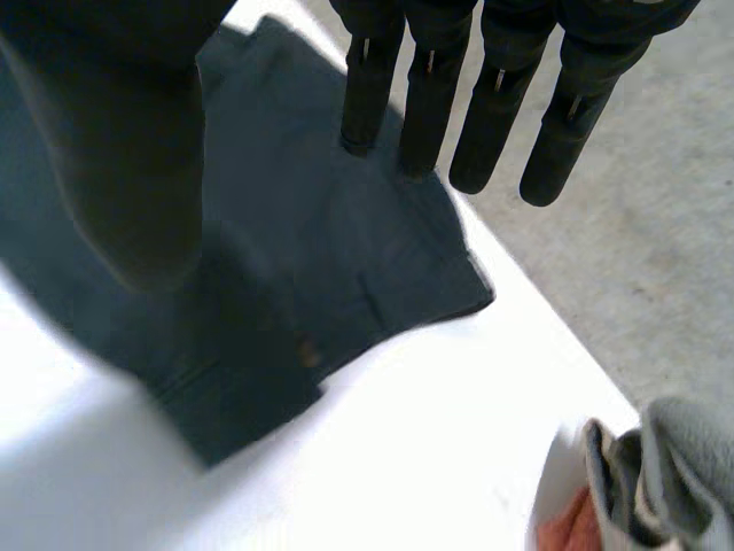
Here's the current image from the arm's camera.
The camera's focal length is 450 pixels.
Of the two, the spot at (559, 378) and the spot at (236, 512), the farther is the spot at (559, 378).
